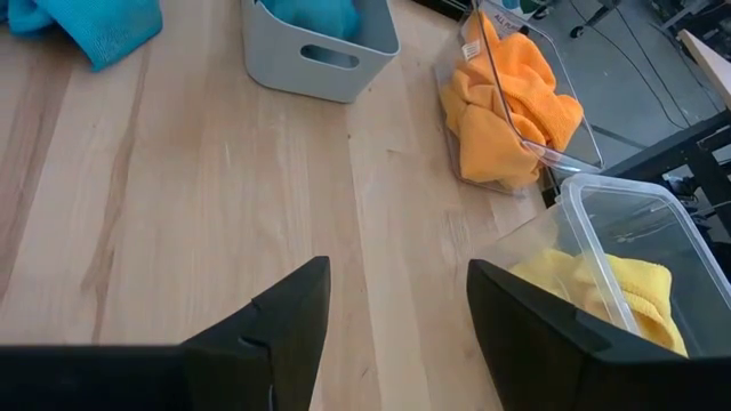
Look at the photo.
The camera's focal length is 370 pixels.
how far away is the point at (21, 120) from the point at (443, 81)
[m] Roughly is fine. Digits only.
0.43
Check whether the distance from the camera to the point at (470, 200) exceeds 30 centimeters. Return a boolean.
true
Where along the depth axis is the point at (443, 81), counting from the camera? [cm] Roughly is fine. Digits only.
49
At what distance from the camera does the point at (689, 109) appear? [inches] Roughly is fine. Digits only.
150
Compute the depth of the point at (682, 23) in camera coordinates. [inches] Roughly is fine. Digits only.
155
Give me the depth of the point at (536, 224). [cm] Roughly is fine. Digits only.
30
